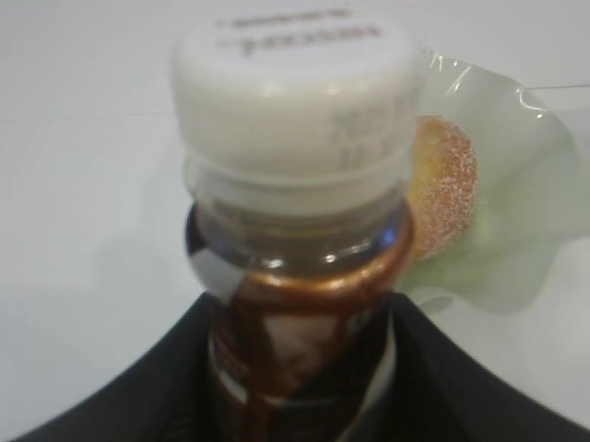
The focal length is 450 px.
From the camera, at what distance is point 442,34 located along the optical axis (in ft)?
1.493

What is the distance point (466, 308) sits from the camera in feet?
0.889

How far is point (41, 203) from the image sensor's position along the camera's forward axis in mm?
331

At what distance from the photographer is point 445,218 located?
0.248 meters

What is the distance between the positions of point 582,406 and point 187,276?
230 mm

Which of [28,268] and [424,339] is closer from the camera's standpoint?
[424,339]

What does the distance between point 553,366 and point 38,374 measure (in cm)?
28.2

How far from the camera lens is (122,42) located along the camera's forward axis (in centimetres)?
45.7

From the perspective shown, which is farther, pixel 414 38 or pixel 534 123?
pixel 414 38

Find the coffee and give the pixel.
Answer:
(300, 231)

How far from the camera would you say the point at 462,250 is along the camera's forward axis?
288 mm

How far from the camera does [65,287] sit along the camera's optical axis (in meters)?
0.287

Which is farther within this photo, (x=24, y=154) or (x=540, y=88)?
(x=540, y=88)

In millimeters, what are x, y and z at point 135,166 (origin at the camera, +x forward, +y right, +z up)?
(352, -123, 31)

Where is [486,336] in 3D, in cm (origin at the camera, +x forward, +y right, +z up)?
(25.9, 10.8, -7.4)

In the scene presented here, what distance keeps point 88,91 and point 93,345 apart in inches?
9.62

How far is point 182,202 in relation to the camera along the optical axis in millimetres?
328

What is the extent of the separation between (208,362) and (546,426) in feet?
0.188
